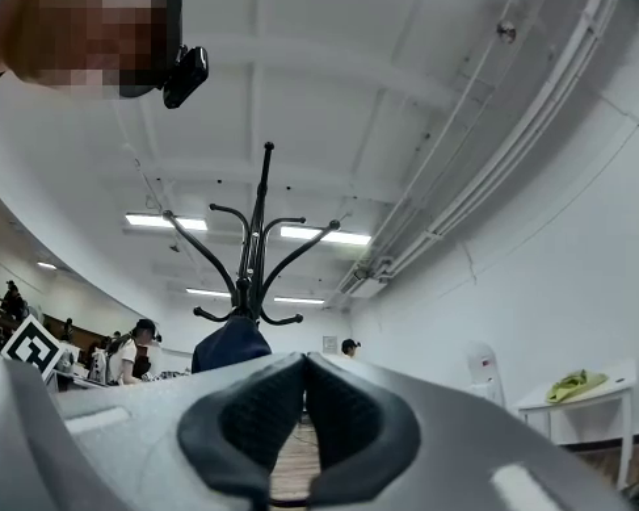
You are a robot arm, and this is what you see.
**Find the distance between the spot at 211,243 and the spot at 449,156. Measure in feet.**
The estimated distance from the spot at 449,156 to the spot at 211,243 is 14.6 ft.

**the depth at the spot at 211,243 in feet?**
The camera sees the spot at 211,243 at a depth of 12.3 ft.

**So how far away from us is the spot at 449,156 in this picture in feet?**
In this image, the depth of the spot at 449,156 is roughly 7.8 ft.

**need distance the spot at 138,217 to the spot at 365,78
Measure in feet.**
distance from the spot at 138,217 to the spot at 365,78 is roughly 10.8 ft

